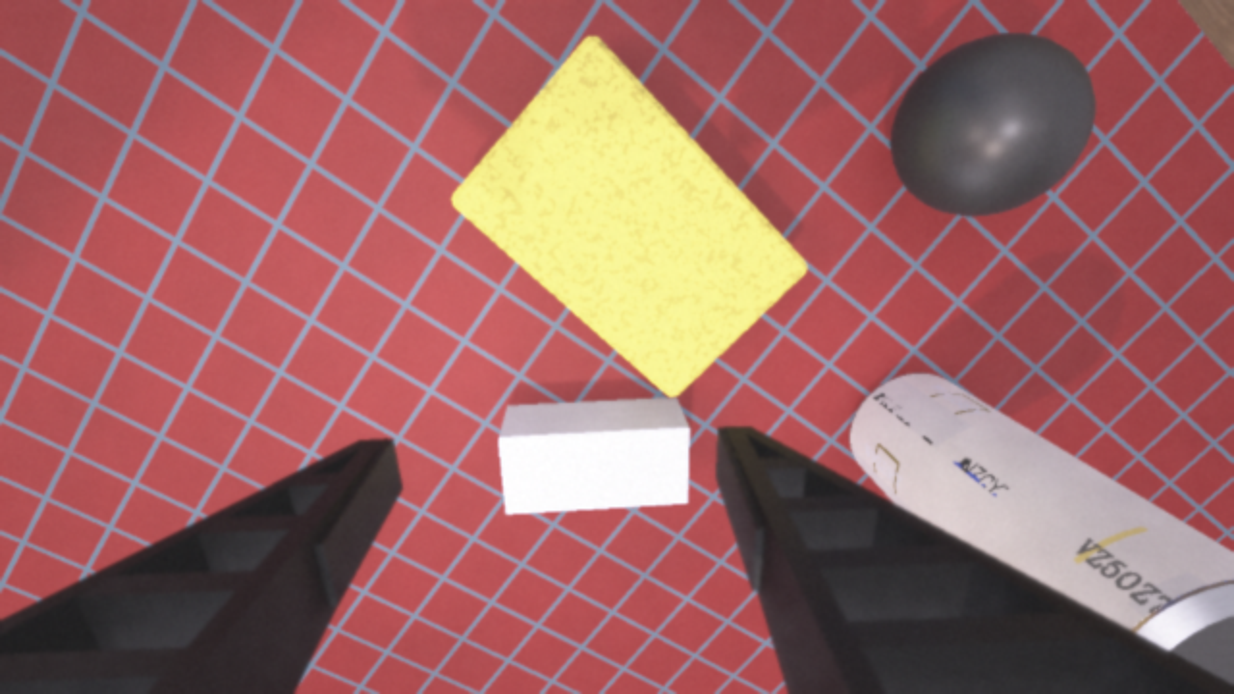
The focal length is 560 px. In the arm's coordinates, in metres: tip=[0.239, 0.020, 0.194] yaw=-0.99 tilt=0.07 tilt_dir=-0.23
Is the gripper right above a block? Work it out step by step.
Block: pixel (594, 455)
Going straight down, the gripper lands at: (567, 294)
Gap right in the image: about 0.008 m
Gap up in the image: about -0.057 m
Image right, in the arm's axes = (cos(yaw), sin(yaw)) = (cos(-0.99), sin(-0.99)) = (0.549, -0.836)
Image up, in the arm's axes = (-sin(yaw), cos(yaw)) = (0.836, 0.549)
Move = gap right * image right + gap up * image up = 0.008 * (0.549, -0.836) + (-0.057) * (0.836, 0.549) = (-0.043, -0.038) m
Target = tip + move = (0.239, 0.020) + (-0.043, -0.038) = (0.196, -0.018) m
Distance to move = sqrt((-0.043)^2 + (-0.038)^2) = 0.057 m
Lined up (within 0.02 m)? 0.057 >= 0.02, so no
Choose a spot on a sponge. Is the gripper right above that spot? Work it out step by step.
Sponge: pixel (629, 220)
Going straight down, the gripper lands at: (567, 294)
Gap right in the image: about 0.023 m
Gap up in the image: about 0.032 m
Image right, in the arm's axes = (cos(yaw), sin(yaw)) = (cos(-0.99), sin(-0.99)) = (0.549, -0.836)
Image up, in the arm's axes = (-sin(yaw), cos(yaw)) = (0.836, 0.549)
Move = gap right * image right + gap up * image up = 0.023 * (0.549, -0.836) + 0.032 * (0.836, 0.549) = (0.039, -0.002) m
Target = tip + move = (0.239, 0.020) + (0.039, -0.002) = (0.278, 0.018) m
Distance to move = sqrt(0.039^2 + (-0.002)^2) = 0.039 m
Lined up (within 0.02 m)? 0.039 >= 0.02, so no
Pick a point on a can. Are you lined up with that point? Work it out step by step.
Can: pixel (1047, 515)
Going straight down, the gripper lands at: (567, 294)
Gap right in the image: about 0.132 m
Gap up in the image: about -0.045 m
Image right, in the arm's axes = (cos(yaw), sin(yaw)) = (cos(-0.99), sin(-0.99)) = (0.549, -0.836)
Image up, in the arm's axes = (-sin(yaw), cos(yaw)) = (0.836, 0.549)
Move = gap right * image right + gap up * image up = 0.132 * (0.549, -0.836) + (-0.045) * (0.836, 0.549) = (0.035, -0.135) m
Target = tip + move = (0.239, 0.020) + (0.035, -0.135) = (0.274, -0.115) m
Distance to move = sqrt(0.035^2 + (-0.135)^2) = 0.139 m
Lined up (within 0.02 m)? 0.139 >= 0.02, so no
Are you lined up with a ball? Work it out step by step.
Ball: pixel (993, 124)
Going straight down, the gripper lands at: (567, 294)
Gap right in the image: about 0.128 m
Gap up in the image: about 0.058 m
Image right, in the arm's axes = (cos(yaw), sin(yaw)) = (cos(-0.99), sin(-0.99)) = (0.549, -0.836)
Image up, in the arm's axes = (-sin(yaw), cos(yaw)) = (0.836, 0.549)
Move = gap right * image right + gap up * image up = 0.128 * (0.549, -0.836) + 0.058 * (0.836, 0.549) = (0.119, -0.075) m
Target = tip + move = (0.239, 0.020) + (0.119, -0.075) = (0.358, -0.055) m
Distance to move = sqrt(0.119^2 + (-0.075)^2) = 0.141 m
Lined up (within 0.02 m)? 0.141 >= 0.02, so no
